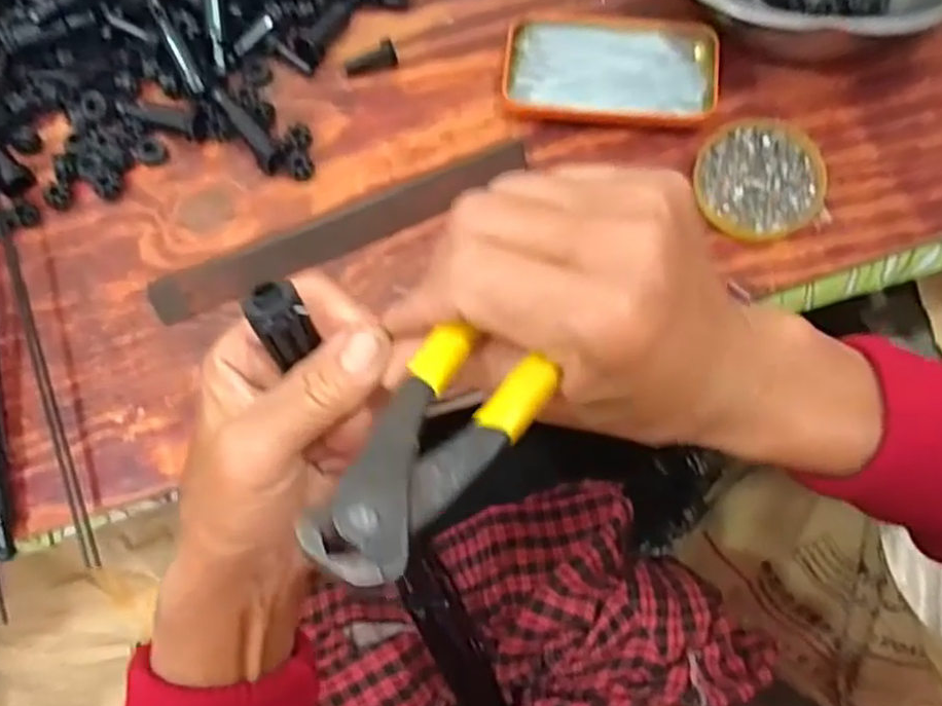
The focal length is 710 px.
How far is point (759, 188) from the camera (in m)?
0.474
